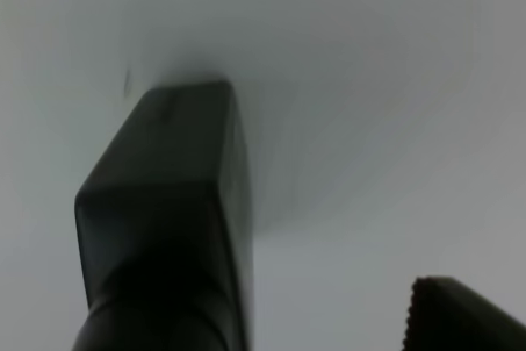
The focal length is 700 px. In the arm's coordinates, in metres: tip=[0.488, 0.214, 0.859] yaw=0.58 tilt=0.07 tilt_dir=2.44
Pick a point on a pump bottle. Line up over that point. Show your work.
Pump bottle: pixel (167, 219)
Spot straight below the gripper: (187, 236)
Offset right in the image ~ -0.004 m
Offset up in the image ~ 0.004 m
Image right, in the arm's axes = (cos(yaw), sin(yaw)) = (cos(0.58), sin(0.58)) = (0.836, 0.548)
Image up, in the arm's axes = (-sin(yaw), cos(yaw)) = (-0.548, 0.836)
Move = offset right * image right + offset up * image up = -0.004 * (0.836, 0.548) + 0.004 * (-0.548, 0.836) = (-0.006, 0.001) m
Target = tip + move = (0.488, 0.214) + (-0.006, 0.001) = (0.482, 0.215) m
Distance to move = sqrt((-0.006)**2 + 0.001**2) = 0.006 m
Lined up before moving (within 0.02 m)? 0.006 < 0.02, so yes
